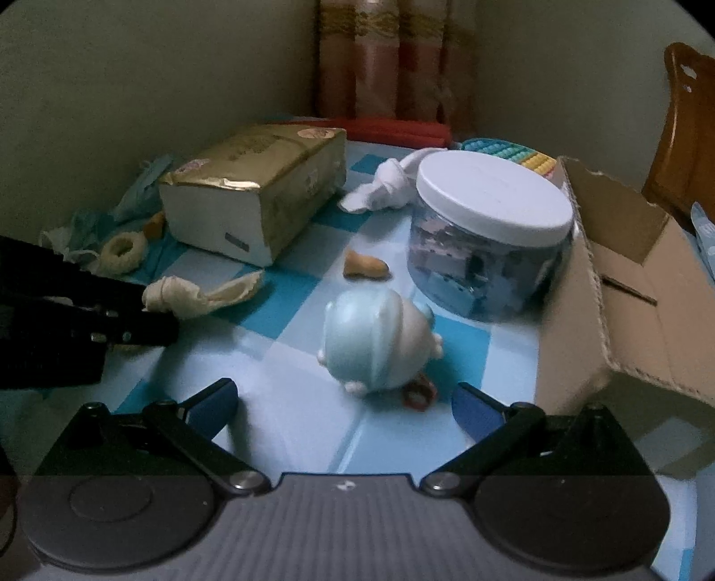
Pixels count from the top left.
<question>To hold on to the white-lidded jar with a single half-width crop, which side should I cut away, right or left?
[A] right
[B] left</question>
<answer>[B] left</answer>
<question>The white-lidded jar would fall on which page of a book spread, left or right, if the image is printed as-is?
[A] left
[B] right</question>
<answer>[B] right</answer>
